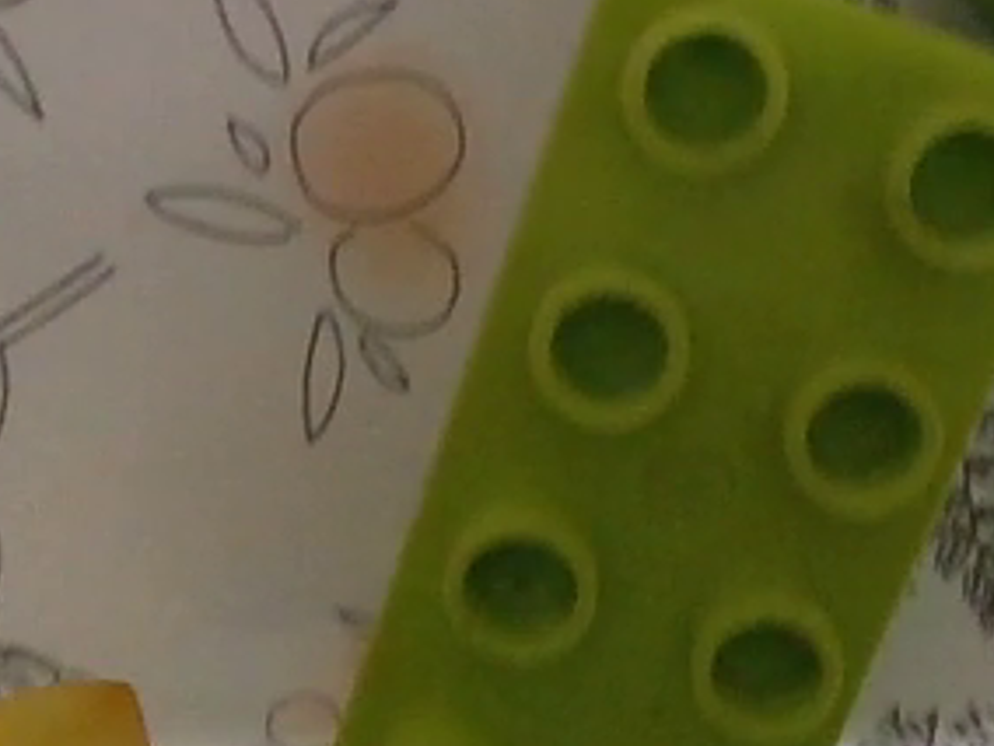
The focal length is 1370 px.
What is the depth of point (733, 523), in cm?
8.5
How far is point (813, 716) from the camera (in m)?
0.086
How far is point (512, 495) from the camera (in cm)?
8.5
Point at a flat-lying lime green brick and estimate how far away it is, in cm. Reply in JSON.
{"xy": [708, 590], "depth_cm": 8.6}
